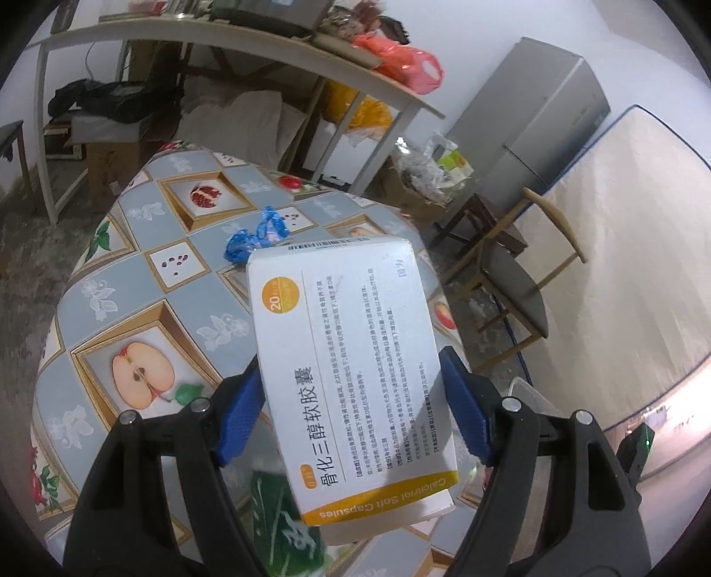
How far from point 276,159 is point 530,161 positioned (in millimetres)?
1505

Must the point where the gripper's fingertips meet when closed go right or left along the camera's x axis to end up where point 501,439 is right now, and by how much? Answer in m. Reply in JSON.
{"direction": "right", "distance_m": 0.043}

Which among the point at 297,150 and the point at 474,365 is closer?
the point at 474,365

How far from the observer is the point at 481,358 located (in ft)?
3.97

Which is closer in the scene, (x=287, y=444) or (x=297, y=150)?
(x=287, y=444)

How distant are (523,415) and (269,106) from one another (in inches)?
47.23

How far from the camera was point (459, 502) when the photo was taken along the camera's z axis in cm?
24.5

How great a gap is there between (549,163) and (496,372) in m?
1.39

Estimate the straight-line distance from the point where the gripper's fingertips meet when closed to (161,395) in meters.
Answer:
0.20

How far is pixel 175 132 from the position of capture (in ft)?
2.20

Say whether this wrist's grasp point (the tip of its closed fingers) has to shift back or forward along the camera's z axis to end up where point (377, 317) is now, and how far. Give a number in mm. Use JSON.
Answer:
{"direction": "back", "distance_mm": 24}

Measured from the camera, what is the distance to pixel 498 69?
4.310 feet

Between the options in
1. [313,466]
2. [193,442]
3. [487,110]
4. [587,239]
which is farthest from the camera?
[487,110]

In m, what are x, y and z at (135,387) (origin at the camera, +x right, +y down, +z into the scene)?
(-0.205, 0.097, 0.176)

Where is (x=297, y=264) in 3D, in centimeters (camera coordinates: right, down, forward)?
(-2.4, -0.7, 10.6)

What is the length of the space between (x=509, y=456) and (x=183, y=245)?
371mm

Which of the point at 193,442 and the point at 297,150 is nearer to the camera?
the point at 193,442

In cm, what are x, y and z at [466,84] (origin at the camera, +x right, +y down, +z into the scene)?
(79.2, -143.6, 147.7)

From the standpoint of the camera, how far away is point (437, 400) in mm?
103

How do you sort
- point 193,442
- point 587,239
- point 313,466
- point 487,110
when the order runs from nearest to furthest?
1. point 193,442
2. point 313,466
3. point 587,239
4. point 487,110

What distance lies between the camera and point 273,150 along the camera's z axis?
1038 millimetres

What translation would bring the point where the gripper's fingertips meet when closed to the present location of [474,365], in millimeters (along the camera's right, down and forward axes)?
(556, 356, 1036)

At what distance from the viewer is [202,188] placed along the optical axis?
37.7cm

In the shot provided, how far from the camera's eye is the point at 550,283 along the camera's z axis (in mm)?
1317

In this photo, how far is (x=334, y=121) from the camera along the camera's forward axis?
1.29 meters

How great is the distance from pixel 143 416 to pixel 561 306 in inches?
67.52

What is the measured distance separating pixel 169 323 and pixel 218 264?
0.339 feet
